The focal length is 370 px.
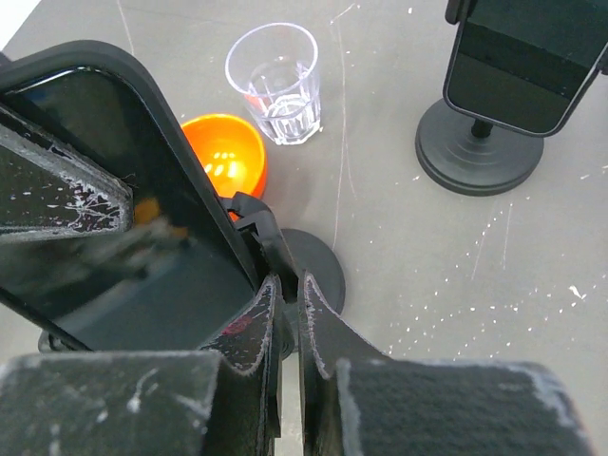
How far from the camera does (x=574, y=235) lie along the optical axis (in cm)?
31.3

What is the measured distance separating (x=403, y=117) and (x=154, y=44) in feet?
1.149

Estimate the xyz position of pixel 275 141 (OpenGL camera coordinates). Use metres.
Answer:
(-0.030, 0.096, -0.397)

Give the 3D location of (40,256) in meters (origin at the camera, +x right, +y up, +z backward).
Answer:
(-0.082, -0.008, -0.114)

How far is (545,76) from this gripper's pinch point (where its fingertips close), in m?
0.183

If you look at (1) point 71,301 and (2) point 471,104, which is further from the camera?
(2) point 471,104

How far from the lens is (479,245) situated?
1.064 feet

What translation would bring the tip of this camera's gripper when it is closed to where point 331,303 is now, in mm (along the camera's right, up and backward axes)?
(27, -42, -172)

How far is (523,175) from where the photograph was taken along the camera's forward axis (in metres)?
0.327

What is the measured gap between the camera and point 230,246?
130 mm

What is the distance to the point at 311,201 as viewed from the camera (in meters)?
0.369

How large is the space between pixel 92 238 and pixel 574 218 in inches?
14.23

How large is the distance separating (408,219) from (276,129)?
157 millimetres

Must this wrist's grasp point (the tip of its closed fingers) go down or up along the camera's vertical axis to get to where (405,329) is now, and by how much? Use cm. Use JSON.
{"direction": "down", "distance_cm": 6.2}

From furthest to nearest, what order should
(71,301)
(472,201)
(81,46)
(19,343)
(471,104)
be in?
1. (19,343)
2. (472,201)
3. (471,104)
4. (71,301)
5. (81,46)

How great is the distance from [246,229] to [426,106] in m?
0.321

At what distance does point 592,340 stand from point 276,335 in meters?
0.307

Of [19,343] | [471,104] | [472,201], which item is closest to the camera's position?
[471,104]

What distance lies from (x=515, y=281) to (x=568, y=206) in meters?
0.085

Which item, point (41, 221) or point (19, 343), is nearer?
point (41, 221)

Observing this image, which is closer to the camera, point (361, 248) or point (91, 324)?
point (91, 324)

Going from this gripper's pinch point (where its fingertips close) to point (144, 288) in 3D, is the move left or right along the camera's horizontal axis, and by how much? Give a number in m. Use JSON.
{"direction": "left", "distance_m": 0.055}

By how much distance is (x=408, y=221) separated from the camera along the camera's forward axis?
34.4 cm

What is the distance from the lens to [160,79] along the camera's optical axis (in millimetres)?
471

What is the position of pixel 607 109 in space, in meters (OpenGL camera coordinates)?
(0.286, 0.114, -0.347)

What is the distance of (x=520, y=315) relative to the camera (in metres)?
0.299

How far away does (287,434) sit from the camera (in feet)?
0.287
